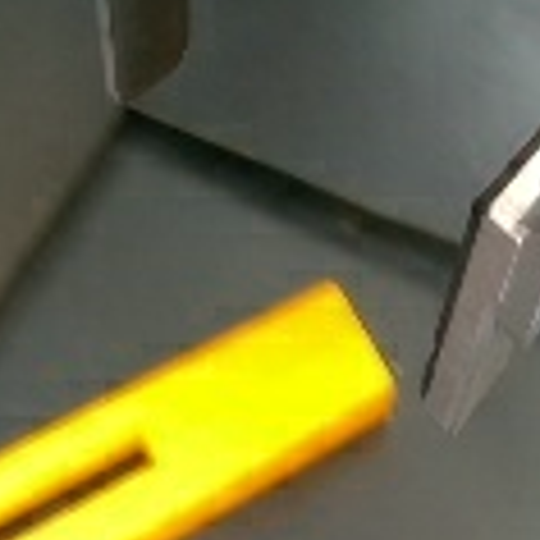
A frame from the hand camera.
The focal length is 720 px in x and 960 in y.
Could you estimate how far the spot at x=208, y=153 is from the camera? Give it in millimeters. No need to be exact. Spell it out.
Two hundred ninety-nine millimetres
distance camera the spot at x=363, y=148
Give it in millimeters. No need to be exact. Spell it out.
Two hundred seventy-one millimetres
How much further from the camera does the spot at x=221, y=80 appear to be than the spot at x=313, y=308? Give it in millimeters. No need to be exact. Spell it out.
Forty-nine millimetres
